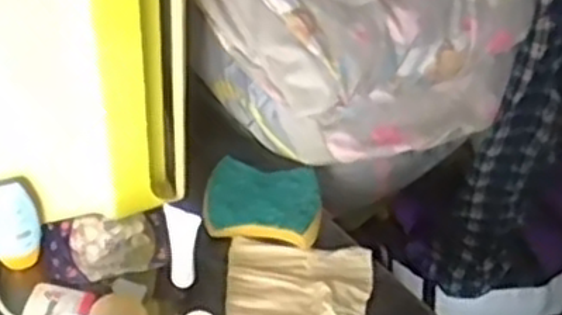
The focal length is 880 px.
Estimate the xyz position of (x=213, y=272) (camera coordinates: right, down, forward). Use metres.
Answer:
(-0.059, 0.100, 0.771)

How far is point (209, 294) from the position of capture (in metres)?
0.763

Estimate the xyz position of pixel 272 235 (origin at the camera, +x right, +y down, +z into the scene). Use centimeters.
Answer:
(-0.8, 7.0, 79.0)

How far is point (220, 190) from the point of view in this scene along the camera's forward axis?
801 millimetres

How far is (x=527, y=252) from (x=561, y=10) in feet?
2.528

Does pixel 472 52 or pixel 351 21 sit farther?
pixel 472 52

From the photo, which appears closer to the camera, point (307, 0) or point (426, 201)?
point (307, 0)

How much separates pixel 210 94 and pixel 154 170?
0.164m

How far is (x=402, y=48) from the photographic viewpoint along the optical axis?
628 mm

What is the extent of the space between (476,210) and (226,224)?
0.823 feet

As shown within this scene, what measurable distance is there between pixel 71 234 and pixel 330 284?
23.2 cm

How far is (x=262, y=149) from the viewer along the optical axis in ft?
2.886

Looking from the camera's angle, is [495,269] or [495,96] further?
[495,269]

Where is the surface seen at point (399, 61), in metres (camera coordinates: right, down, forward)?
(0.085, -0.069, 0.637)

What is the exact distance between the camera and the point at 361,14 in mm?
612

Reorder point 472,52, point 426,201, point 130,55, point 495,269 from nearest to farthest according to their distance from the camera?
point 130,55 < point 472,52 < point 495,269 < point 426,201

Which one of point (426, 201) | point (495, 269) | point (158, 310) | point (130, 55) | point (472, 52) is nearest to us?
point (130, 55)

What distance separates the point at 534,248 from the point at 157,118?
889 millimetres

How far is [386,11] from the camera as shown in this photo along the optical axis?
61.6cm

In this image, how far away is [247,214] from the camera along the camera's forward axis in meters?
0.789

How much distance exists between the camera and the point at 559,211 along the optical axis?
1434 mm

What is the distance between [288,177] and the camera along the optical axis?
31.96 inches

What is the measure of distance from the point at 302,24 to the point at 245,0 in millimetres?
53
